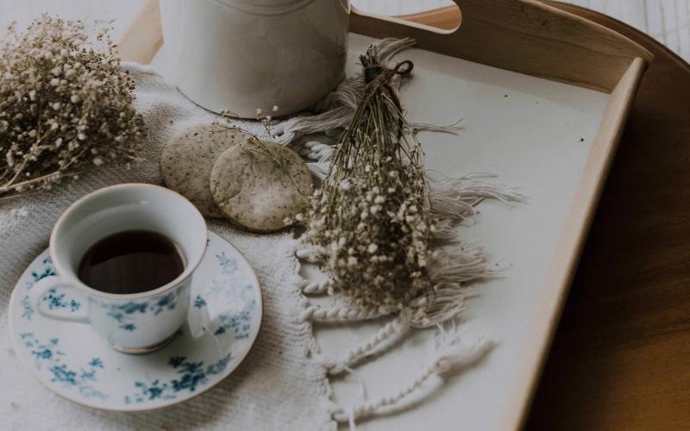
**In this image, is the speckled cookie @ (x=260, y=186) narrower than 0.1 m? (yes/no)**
Yes

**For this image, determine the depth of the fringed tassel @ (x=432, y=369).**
~0.694 m

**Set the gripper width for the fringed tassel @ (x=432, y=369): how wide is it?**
~0.014 m

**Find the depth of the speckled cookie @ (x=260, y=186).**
~0.765 m

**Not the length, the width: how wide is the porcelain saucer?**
~0.135 m

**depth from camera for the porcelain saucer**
~0.676 m

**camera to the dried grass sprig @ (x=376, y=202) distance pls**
~0.702 m

